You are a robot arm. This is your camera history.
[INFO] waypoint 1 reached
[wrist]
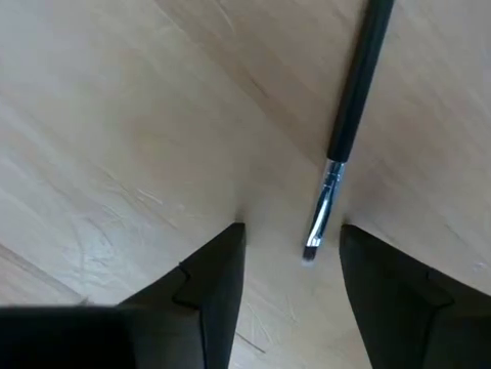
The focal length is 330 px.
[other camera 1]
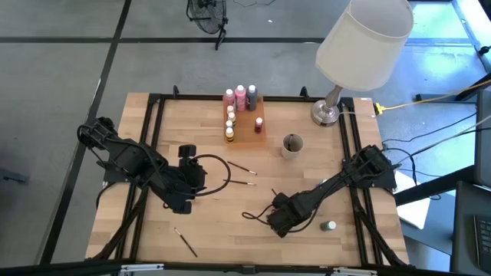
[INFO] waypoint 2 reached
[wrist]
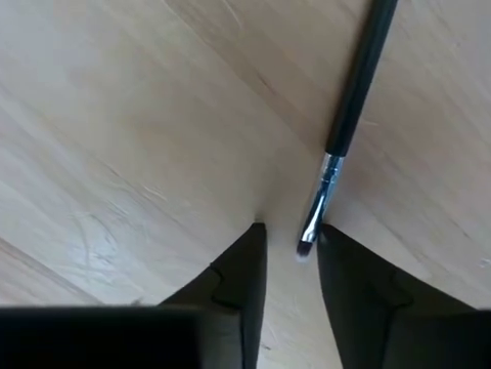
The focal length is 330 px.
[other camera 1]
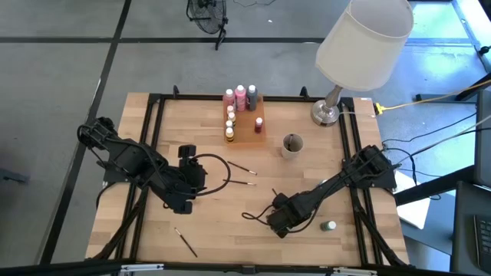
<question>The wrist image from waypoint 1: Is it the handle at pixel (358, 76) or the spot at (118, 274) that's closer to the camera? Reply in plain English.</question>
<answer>Should be the handle at pixel (358, 76).</answer>
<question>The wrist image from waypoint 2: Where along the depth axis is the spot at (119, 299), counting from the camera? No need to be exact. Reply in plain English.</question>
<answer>Close to 12cm.</answer>
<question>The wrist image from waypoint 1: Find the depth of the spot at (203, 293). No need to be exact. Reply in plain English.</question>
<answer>It's roughly 6cm from the lens.</answer>
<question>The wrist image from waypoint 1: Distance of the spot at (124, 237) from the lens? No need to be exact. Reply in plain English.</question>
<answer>Approximately 11cm.</answer>
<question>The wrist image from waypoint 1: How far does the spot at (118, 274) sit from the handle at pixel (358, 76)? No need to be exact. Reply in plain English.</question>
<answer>Best guess: 10cm.</answer>
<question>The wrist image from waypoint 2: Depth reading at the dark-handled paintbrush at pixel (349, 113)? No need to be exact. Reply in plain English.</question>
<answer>I'd say 8cm.</answer>
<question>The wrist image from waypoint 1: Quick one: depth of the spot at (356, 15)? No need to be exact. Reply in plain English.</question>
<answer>8cm from the camera.</answer>
